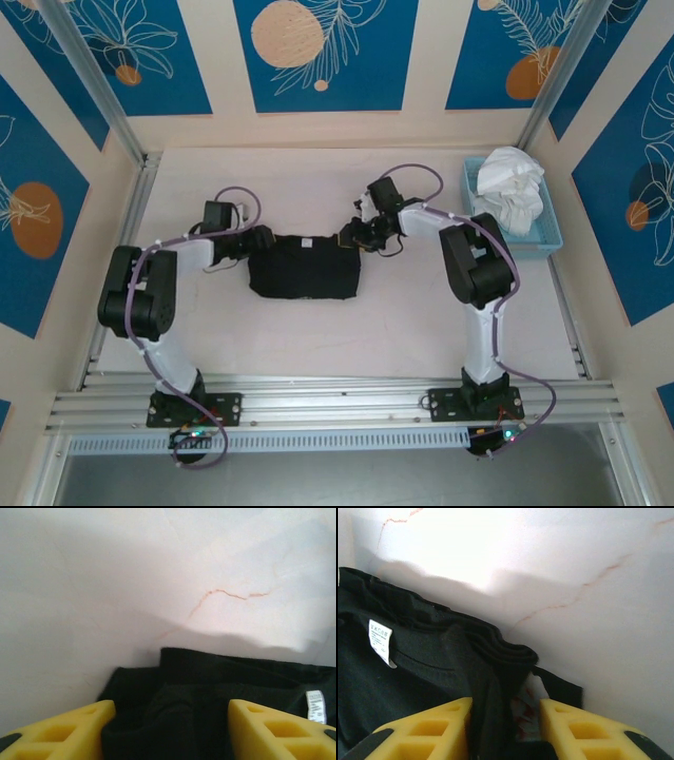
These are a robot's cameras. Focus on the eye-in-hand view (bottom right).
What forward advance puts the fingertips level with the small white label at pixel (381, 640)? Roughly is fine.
Roughly 5 cm ahead of the tips.
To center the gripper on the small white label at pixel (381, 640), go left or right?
Confirmed: left.
